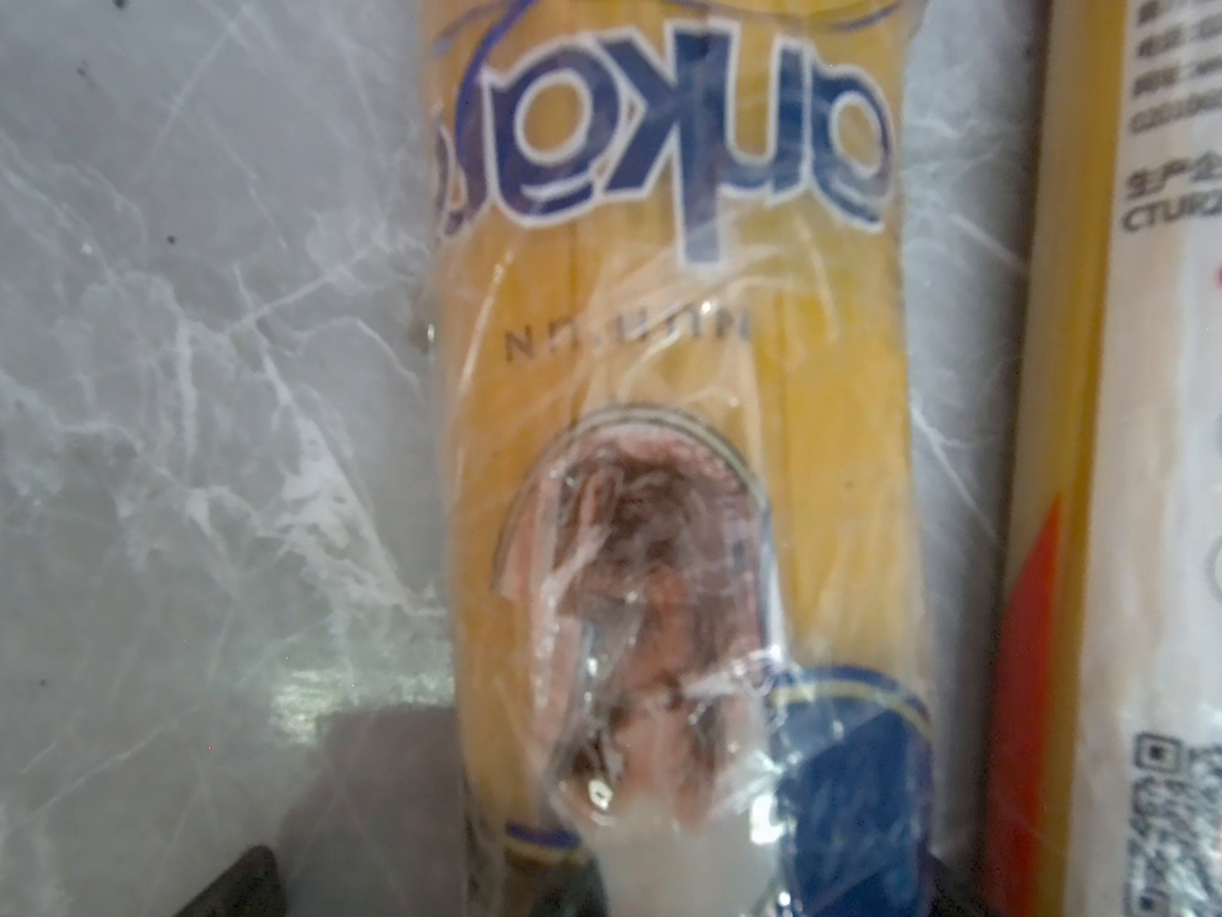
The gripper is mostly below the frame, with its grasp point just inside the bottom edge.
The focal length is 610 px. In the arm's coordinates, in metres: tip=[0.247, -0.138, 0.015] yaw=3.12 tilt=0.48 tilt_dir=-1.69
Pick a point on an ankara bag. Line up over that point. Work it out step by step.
Ankara bag: at (668, 377)
Spot straight below the gripper: (579, 887)
Offset right in the image ≈ 0.008 m
Offset up in the image ≈ 0.066 m
Image right, in the arm's axes = (cos(yaw), sin(yaw)) = (cos(3.12), sin(3.12)) = (-1.000, 0.022)
Image up, in the arm's axes = (-sin(yaw), cos(yaw)) = (-0.022, -1.000)
Move = offset right × image right + offset up × image up = 0.008 × (-1.000, 0.022) + 0.066 × (-0.022, -1.000) = (-0.009, -0.066) m
Target = tip + move = (0.247, -0.138) + (-0.009, -0.066) = (0.238, -0.204) m
Distance to move = √((-0.009)² + (-0.066)²) = 0.067 m
Lined up to begin with (within 0.02 m)? 0.067 ≥ 0.02, so no
